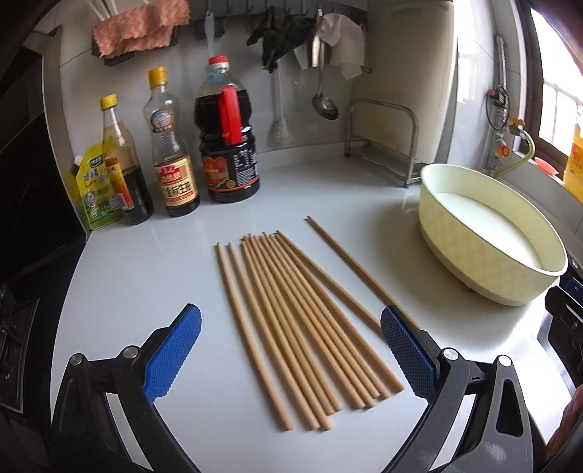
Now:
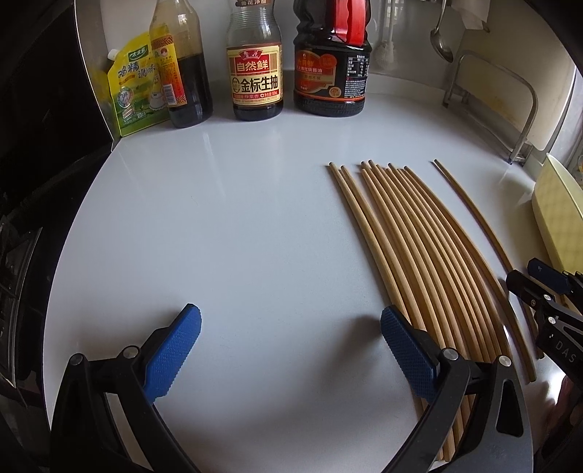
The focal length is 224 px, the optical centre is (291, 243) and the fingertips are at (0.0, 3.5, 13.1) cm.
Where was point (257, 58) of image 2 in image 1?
[172, 171]
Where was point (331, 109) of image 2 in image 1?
[233, 196]
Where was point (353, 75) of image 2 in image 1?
[241, 167]
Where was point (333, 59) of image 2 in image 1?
[223, 160]
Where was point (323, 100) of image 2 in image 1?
[225, 192]
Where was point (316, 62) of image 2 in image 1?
[213, 164]
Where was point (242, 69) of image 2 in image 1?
[165, 181]
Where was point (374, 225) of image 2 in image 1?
[242, 281]
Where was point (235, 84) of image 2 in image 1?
[163, 192]
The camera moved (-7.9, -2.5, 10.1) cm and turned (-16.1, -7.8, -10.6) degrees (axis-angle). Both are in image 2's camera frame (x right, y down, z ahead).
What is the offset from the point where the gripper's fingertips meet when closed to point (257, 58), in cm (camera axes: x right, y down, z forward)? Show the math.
In image 1: (172, 171)
Lens distortion: too large to triangulate
Depth ≈ 17.7 cm
Right of the camera ≈ -3.7 cm
Down from the camera ≈ -19.9 cm
Offset = (right, down, depth) − fingertips = (-3.7, -19.9, 17.7) − (0.0, 3.5, 13.1) = (-3.7, -23.4, 4.6) cm
If I closed now, would that point be between the fingertips? no
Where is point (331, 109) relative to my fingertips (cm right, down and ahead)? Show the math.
In image 1: (233, 196)
Lens distortion: too large to triangulate
Depth ≈ 24.5 cm
Right of the camera ≈ 5.1 cm
Down from the camera ≈ -17.1 cm
Offset = (right, down, depth) − fingertips = (5.1, -17.1, 24.5) − (0.0, 3.5, 13.1) = (5.1, -20.6, 11.4) cm
If I closed now, would that point be between the fingertips? no
